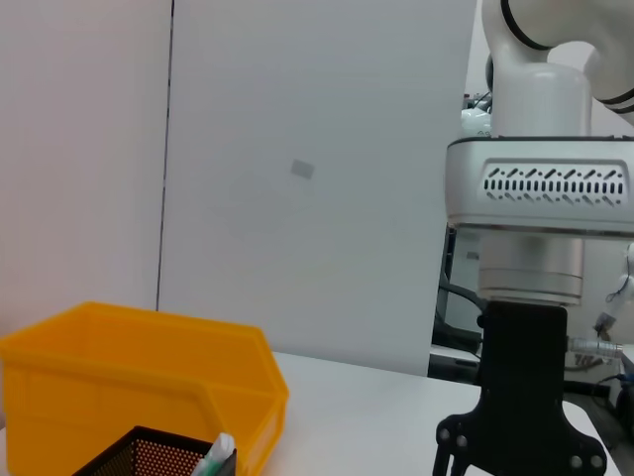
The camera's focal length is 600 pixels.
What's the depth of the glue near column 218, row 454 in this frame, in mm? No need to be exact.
The glue near column 218, row 454 sits about 360 mm away.

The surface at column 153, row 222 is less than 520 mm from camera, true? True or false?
False.

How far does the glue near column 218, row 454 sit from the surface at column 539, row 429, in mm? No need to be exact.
Looks like 190 mm.

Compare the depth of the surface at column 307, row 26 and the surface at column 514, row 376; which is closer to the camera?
The surface at column 514, row 376 is closer.

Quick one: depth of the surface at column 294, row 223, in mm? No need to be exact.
About 833 mm from the camera.

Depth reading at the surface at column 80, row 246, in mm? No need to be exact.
Maybe 688 mm.

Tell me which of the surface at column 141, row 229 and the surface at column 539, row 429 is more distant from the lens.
My answer is the surface at column 141, row 229.

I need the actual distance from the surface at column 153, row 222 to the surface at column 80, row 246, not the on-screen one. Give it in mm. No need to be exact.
I get 159 mm.

